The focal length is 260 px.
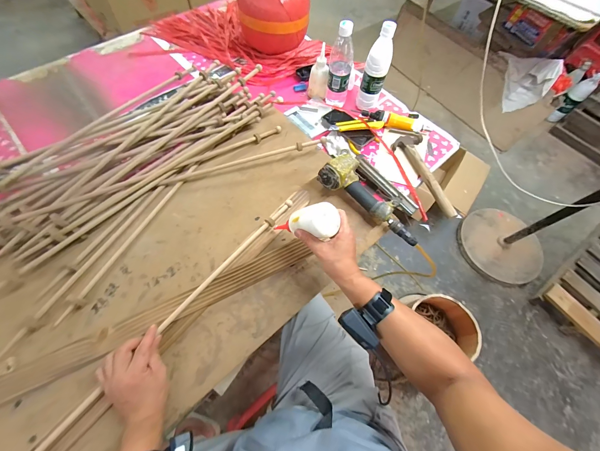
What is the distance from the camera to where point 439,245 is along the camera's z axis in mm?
1264

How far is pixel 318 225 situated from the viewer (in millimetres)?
452

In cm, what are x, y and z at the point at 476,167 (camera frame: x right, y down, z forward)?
(81.9, -26.7, 120.6)

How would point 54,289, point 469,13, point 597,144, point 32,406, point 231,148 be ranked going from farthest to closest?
point 469,13 > point 597,144 > point 231,148 > point 54,289 > point 32,406

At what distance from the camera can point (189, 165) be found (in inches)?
26.27

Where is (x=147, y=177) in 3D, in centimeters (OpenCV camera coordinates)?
(-37.1, -11.6, 63.2)

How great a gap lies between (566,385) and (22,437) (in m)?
1.604

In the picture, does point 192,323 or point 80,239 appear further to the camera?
point 80,239

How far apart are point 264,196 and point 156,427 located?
1.580ft

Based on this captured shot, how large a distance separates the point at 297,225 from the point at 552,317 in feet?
4.223

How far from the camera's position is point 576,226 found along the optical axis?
1.232 metres

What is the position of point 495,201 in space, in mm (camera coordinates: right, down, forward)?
(1002, -125, 1331)

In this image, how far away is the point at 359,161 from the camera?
675mm

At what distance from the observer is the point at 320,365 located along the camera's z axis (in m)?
0.575

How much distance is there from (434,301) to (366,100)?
0.655 m

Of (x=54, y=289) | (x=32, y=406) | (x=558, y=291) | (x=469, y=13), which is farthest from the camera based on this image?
(x=469, y=13)

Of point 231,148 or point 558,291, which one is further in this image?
point 558,291

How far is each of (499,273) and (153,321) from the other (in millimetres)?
1365

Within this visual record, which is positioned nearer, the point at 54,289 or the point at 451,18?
the point at 54,289

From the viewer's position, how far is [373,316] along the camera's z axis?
44.0cm

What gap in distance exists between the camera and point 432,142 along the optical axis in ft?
2.460

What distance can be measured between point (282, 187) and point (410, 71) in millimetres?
1585

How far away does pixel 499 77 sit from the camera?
1.378 meters
